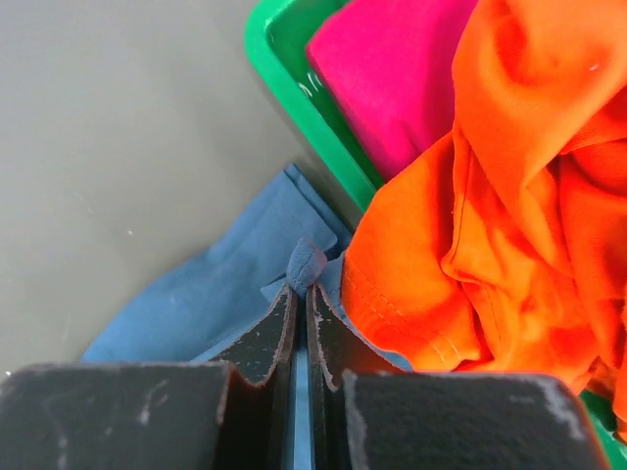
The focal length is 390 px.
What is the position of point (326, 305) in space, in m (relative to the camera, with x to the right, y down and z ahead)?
(0.004, 0.020, 0.118)

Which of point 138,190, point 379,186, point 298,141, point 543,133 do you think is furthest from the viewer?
point 138,190

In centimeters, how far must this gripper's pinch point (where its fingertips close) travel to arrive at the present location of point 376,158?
7.0

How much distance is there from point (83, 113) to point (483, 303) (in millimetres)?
278

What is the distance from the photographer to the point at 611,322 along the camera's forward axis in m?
0.12

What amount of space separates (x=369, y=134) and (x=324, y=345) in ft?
0.36

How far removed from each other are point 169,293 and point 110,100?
0.14 meters

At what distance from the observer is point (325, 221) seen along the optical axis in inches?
9.40

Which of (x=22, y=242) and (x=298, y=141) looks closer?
(x=298, y=141)

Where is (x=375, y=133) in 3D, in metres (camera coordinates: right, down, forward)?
(0.027, -0.045, 0.164)

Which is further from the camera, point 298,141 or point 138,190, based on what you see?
point 138,190

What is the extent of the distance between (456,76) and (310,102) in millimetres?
70

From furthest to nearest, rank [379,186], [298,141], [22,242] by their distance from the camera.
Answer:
[22,242] > [298,141] > [379,186]

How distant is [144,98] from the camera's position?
254mm

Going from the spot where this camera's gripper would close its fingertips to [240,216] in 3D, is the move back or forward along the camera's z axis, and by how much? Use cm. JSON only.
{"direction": "forward", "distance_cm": 10.1}

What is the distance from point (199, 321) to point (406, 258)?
0.553ft

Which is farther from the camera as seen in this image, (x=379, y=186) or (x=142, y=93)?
(x=142, y=93)

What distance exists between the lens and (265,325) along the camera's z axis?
9.9 cm

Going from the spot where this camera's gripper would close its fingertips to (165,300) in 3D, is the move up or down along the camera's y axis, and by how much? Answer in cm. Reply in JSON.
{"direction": "down", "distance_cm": 2.3}

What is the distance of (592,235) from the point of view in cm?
10.3

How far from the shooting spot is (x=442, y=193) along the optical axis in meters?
0.14

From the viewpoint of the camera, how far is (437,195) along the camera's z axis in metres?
0.14

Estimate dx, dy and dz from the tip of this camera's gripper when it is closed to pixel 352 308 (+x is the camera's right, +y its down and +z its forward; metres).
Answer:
(0.019, 0.008, 0.002)

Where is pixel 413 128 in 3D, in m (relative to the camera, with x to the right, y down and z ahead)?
(0.040, -0.044, 0.152)

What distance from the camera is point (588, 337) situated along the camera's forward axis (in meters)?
0.14

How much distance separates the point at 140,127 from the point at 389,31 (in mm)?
176

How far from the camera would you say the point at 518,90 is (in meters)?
0.09
